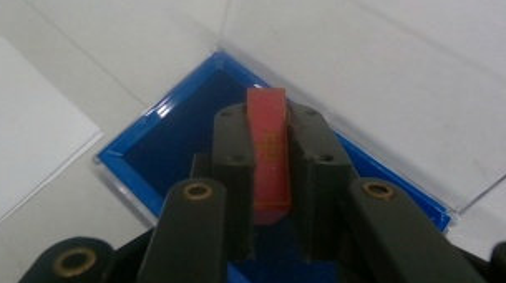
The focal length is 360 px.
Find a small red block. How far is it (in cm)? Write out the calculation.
Location: (267, 153)
Edges: (265, 87), (272, 223)
Size in the image = sqrt((272 - 265)**2 + (223 - 87)**2) = 136 px
Physical size ~ 3.9 cm
Depth = focal length * physical size / size in the image = 360 * 3.9 / 136 = 10.3 cm
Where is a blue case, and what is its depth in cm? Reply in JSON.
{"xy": [168, 143], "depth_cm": 16.7}
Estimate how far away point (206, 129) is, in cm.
17.0
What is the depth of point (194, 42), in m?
0.217
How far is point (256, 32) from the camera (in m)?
0.219
